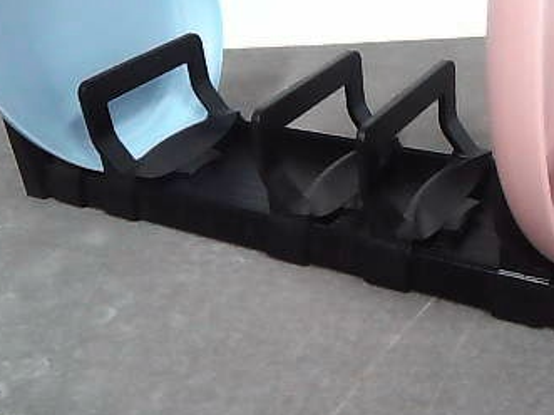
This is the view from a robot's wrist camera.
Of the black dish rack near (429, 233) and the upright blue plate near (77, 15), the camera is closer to the black dish rack.
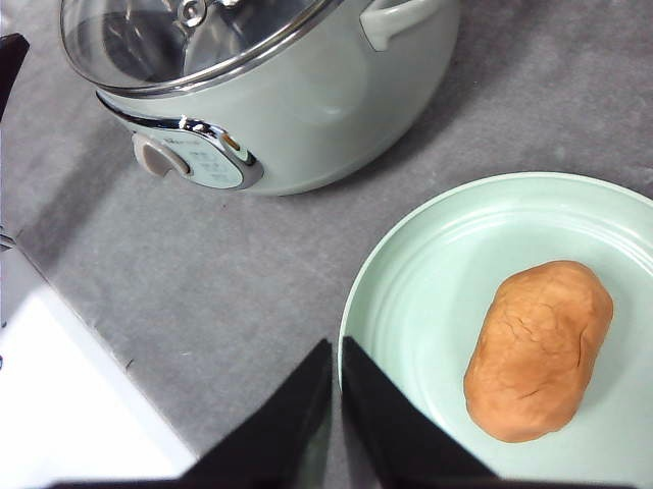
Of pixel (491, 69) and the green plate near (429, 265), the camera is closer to the green plate near (429, 265).
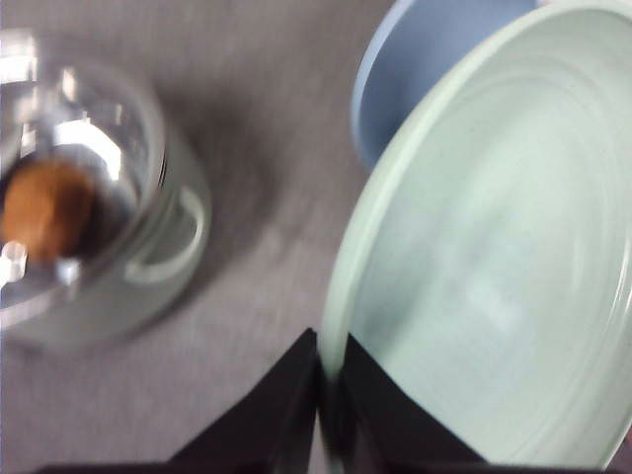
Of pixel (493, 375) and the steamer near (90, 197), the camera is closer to pixel (493, 375).
